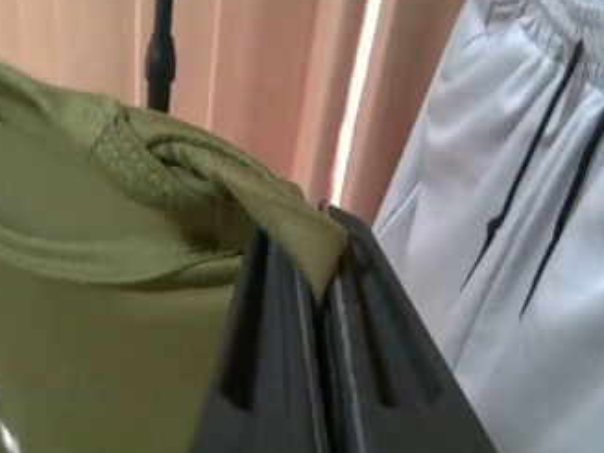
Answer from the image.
Prompt: In this picture, how far from the camera is the point at (45, 43)? Use a full sentence.
Response: The point at (45, 43) sits 88.8cm from the camera.

Prompt: What's the as-the-crow-flies distance from the point at (266, 82) to the point at (287, 36)? Use a full sentence.
Response: The distance from the point at (266, 82) to the point at (287, 36) is 6.3cm.

Prompt: How far away from the viewer does the point at (287, 36) sit? Use a full sentence.
Response: The range from the camera to the point at (287, 36) is 67.8cm.

